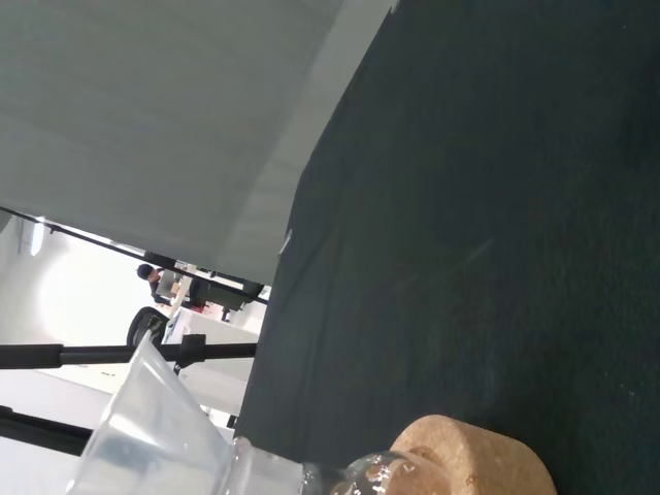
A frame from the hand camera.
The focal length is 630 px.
Point (x=102, y=442) is at a depth of 153 millimeters.
The Euclidean distance from point (x=102, y=442) to point (x=450, y=118) measures 311 millimeters.
The z-distance from the camera to point (x=61, y=217) is 1994 millimeters.
Ranking point (x=182, y=64) and point (x=385, y=262) by depth, the farther comes out as point (x=182, y=64).
Between point (x=182, y=64) and point (x=385, y=262), the distance is 1327 millimeters.
Of point (x=607, y=26) and point (x=450, y=118), nearest the camera position is point (x=607, y=26).
The range from the camera to point (x=11, y=392) is 2476 millimeters.
